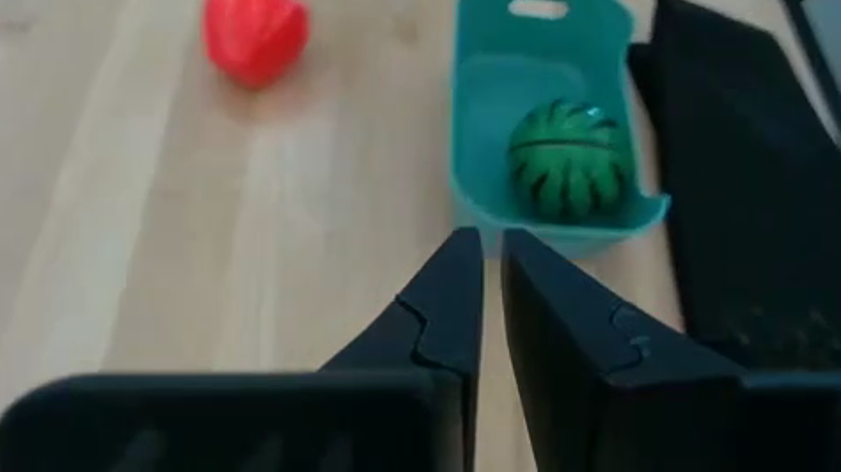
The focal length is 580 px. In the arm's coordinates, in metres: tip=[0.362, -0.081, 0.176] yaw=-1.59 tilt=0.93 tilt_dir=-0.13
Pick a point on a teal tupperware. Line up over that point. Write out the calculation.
Teal tupperware: pixel (531, 57)
Where the gripper would land: (407, 415)
Offset right in the picture ~ 0.071 m
Offset up in the picture ~ 0.212 m
Picture right, in the arm's axes = (cos(yaw), sin(yaw)) = (cos(-1.59), sin(-1.59)) = (-0.019, -1.000)
Picture up, in the arm's axes = (-sin(yaw), cos(yaw)) = (1.000, -0.019)
Move = offset right * picture right + offset up * picture up = 0.071 * (-0.019, -1.000) + 0.212 * (1.000, -0.019) = (0.211, -0.075) m
Goal = tip + move = (0.362, -0.081) + (0.211, -0.075) = (0.573, -0.156) m
Distance to move = sqrt(0.211**2 + (-0.075)**2) = 0.224 m
Lined up to begin with (within 0.02 m)? 0.224 >= 0.02, so no
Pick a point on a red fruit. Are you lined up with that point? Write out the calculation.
Red fruit: pixel (254, 18)
Where the gripper would land: (407, 415)
Offset right in the picture ~ -0.095 m
Offset up in the picture ~ 0.188 m
Picture right, in the arm's axes = (cos(yaw), sin(yaw)) = (cos(-1.59), sin(-1.59)) = (-0.019, -1.000)
Picture up, in the arm's axes = (-sin(yaw), cos(yaw)) = (1.000, -0.019)
Move = offset right * picture right + offset up * picture up = -0.095 * (-0.019, -1.000) + 0.188 * (1.000, -0.019) = (0.190, 0.091) m
Goal = tip + move = (0.362, -0.081) + (0.190, 0.091) = (0.552, 0.010) m
Distance to move = sqrt(0.190**2 + 0.091**2) = 0.211 m
Lined up (within 0.02 m)? 0.211 >= 0.02, so no
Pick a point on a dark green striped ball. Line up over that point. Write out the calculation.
Dark green striped ball: pixel (570, 144)
Where the gripper would land: (407, 415)
Offset right in the picture ~ 0.068 m
Offset up in the picture ~ 0.112 m
Picture right, in the arm's axes = (cos(yaw), sin(yaw)) = (cos(-1.59), sin(-1.59)) = (-0.019, -1.000)
Picture up, in the arm's axes = (-sin(yaw), cos(yaw)) = (1.000, -0.019)
Move = offset right * picture right + offset up * picture up = 0.068 * (-0.019, -1.000) + 0.112 * (1.000, -0.019) = (0.111, -0.070) m
Goal = tip + move = (0.362, -0.081) + (0.111, -0.070) = (0.473, -0.151) m
Distance to move = sqrt(0.111**2 + (-0.070)**2) = 0.131 m
Lined up to begin with (within 0.02 m)? 0.131 >= 0.02, so no
